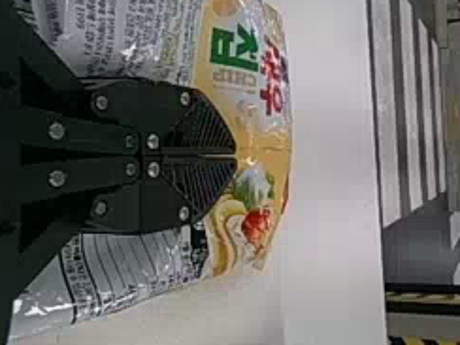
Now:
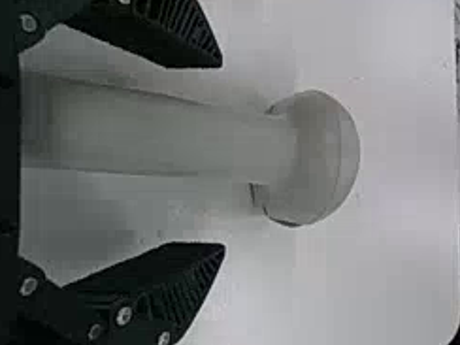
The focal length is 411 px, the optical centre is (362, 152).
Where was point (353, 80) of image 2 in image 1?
[315, 275]
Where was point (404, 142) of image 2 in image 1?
[348, 294]
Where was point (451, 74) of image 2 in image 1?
[376, 207]
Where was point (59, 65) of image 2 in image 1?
out of view
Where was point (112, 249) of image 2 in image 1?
out of view
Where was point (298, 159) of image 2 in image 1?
out of view
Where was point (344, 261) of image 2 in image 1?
out of view
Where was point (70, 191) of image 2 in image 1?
out of view
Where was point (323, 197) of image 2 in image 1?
out of view
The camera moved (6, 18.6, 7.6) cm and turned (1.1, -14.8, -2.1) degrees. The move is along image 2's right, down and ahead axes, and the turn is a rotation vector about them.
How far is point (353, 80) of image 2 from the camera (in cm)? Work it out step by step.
Same point in image 1: (315, 275)
Lens distortion: small
With the camera's turn undone = (315, 275) rotated by (-1.1, 14.8, 2.1) degrees = (417, 284)
Parallax in y = 284 − 80 = 204 px
Pixels from centre = 284 − 152 = 132 px
Depth = (focal length × move down − pixels from centre × move ahead) ÷ parallax = (411 × 18.6 − 132 × 7.6) ÷ 204 = (7644.6 − 1003.2) ÷ 204 = 6641.4 ÷ 204 = 32.6 cm
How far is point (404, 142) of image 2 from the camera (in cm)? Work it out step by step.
Same point in image 1: (348, 294)
Lens distortion: small
With the camera's turn undone = (348, 294) rotated by (-1.1, 14.8, 2.1) degrees = (450, 308)
Parallax in y = 308 − 142 = 166 px
Pixels from centre = 308 − 152 = 156 px
Depth = (focal length × move down − pixels from centre × move ahead) ÷ parallax = (411 × 18.6 − 156 × 7.6) ÷ 166 = (7644.6 − 1185.6) ÷ 166 = 6459 ÷ 166 = 38.9 cm
